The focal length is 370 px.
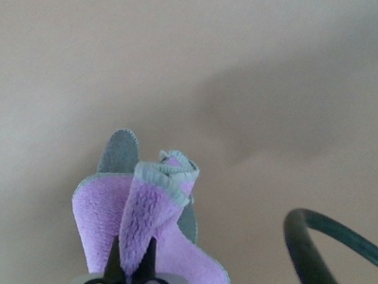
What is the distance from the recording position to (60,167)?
0.459 meters

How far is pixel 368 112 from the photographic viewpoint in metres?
0.419

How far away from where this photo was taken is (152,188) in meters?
0.145

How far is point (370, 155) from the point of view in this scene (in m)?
0.433

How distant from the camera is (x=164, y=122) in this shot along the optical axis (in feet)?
1.429

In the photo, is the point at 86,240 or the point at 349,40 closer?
the point at 86,240

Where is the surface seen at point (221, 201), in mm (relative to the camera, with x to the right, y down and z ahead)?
(39, 73, 461)

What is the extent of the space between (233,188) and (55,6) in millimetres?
300

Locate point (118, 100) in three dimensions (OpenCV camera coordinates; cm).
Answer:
(-8.4, -5.0, 43.0)

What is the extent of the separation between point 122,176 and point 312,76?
0.312m

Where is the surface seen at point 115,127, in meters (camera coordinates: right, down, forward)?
(-0.089, -0.019, 0.440)

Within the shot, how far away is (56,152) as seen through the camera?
0.454 metres

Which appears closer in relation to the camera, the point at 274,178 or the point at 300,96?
the point at 300,96

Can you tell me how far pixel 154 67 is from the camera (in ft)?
1.370

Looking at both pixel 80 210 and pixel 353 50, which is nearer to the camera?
pixel 80 210

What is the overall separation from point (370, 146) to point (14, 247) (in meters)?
0.473

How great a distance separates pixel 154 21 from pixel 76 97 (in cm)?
13.0

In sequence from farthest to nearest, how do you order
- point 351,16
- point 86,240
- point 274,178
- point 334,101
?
point 274,178 → point 334,101 → point 351,16 → point 86,240

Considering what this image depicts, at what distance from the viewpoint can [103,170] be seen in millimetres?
179

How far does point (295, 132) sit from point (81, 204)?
0.325 metres

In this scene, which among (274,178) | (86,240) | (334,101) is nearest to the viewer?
(86,240)

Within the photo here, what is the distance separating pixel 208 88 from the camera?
42.1 centimetres

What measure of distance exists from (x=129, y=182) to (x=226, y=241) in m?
0.344
